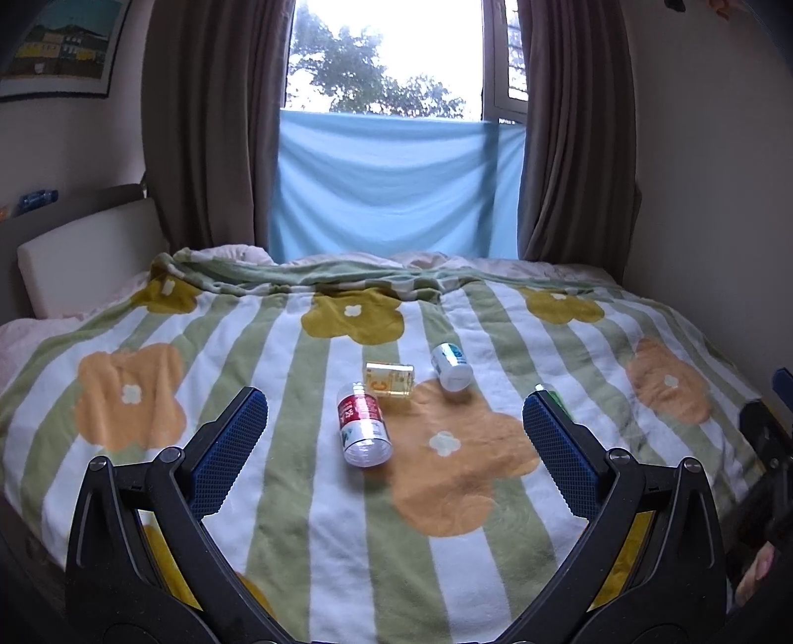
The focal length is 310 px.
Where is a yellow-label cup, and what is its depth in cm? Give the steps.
Pixel: (389, 379)
Opposite edges: (365, 379), (414, 382)
Apparent size = √((414 - 365)² + (382 - 379)²) = 49 px
Actual size ≈ 8.6 cm
Depth = focal length · actual size / apparent size = 310 · 8.6 / 49 = 54.4 cm
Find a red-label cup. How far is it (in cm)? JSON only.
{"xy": [363, 423], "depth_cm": 38.3}
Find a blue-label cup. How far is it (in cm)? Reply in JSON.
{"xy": [450, 366], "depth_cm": 54.4}
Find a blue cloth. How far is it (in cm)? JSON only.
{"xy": [391, 188], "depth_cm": 116.4}
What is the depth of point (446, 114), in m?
1.10
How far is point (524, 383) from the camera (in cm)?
58.6
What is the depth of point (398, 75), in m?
1.03
